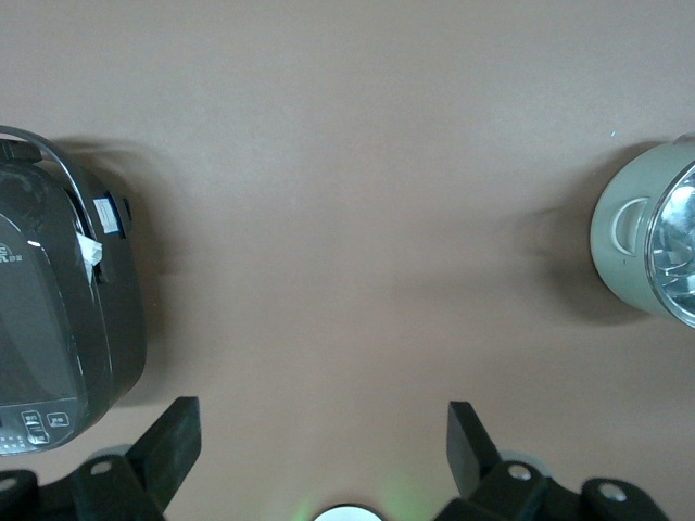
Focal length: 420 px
is the point at (x=613, y=49) behind the point at (x=55, y=192) depth-wise
(Y/N) Y
Between the point at (x=613, y=49) and the point at (x=551, y=34), what's the distance? Tell me briefly. Approximately 0.090 m.
Report the depth value at the point at (x=273, y=253). Tell me briefly. That's 0.633 m.
For this image, determine the depth of the point at (x=291, y=68). Tell me briefly. 0.581 m.
Note to self: check how much farther the point at (x=155, y=390) is from the camera than the point at (x=551, y=34). Tell me briefly. The gap is 0.102 m.
Camera distance of the point at (x=165, y=389)? Tell me briefly. About 0.677 m.
